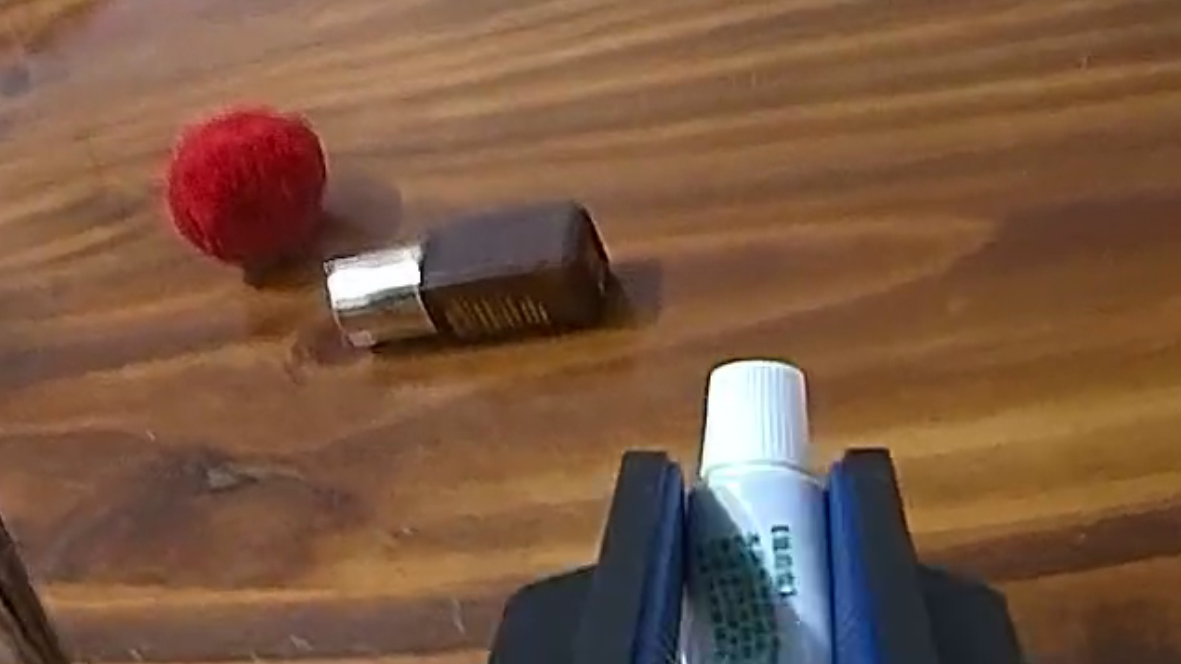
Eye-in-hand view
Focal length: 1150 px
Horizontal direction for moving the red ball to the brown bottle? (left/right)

right

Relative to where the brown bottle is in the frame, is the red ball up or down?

up

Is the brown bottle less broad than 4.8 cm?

yes

